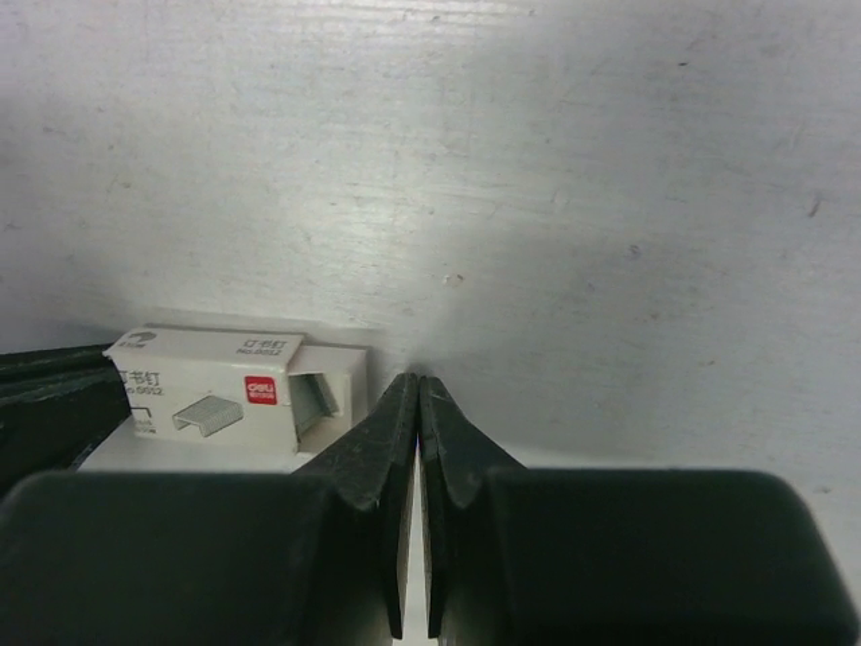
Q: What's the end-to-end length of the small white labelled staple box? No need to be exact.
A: Maybe 7 cm.
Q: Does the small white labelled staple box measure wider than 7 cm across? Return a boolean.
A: False
